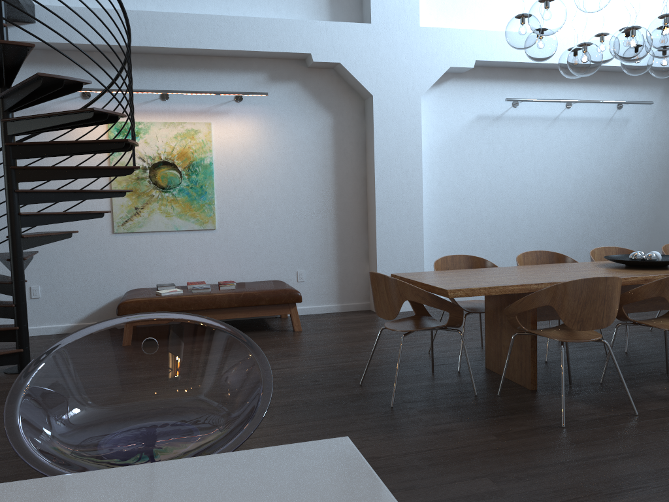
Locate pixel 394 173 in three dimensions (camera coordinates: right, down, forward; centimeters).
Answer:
(71, -91, 681)

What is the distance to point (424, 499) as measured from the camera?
2.50 m

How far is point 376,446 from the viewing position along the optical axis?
306 centimetres

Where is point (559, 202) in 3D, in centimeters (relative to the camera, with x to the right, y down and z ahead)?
(302, -64, 777)

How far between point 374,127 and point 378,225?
1136mm

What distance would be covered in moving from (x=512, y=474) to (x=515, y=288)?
1249 mm

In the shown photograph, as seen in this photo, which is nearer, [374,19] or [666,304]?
[666,304]

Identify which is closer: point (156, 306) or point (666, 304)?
point (666, 304)

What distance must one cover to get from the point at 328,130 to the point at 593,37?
316 centimetres

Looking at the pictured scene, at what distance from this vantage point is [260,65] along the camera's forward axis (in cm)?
662

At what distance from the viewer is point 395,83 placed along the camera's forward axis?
674 cm

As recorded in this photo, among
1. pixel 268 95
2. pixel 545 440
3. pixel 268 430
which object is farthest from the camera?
pixel 268 95

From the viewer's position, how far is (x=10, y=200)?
4676 millimetres

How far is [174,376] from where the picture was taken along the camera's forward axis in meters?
1.41

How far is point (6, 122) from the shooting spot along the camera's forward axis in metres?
4.63

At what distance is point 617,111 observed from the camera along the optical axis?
26.0 feet

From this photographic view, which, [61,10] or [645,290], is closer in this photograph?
[645,290]

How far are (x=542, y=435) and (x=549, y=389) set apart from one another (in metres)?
0.84

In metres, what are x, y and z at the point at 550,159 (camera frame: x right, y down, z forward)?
(2.87, -1.22, 7.69)

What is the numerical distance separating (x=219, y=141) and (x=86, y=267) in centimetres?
200

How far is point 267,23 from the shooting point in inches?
249

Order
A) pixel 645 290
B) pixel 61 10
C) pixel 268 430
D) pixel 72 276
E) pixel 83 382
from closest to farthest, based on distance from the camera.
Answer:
1. pixel 83 382
2. pixel 268 430
3. pixel 645 290
4. pixel 61 10
5. pixel 72 276

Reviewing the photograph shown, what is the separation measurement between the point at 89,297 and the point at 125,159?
155 centimetres
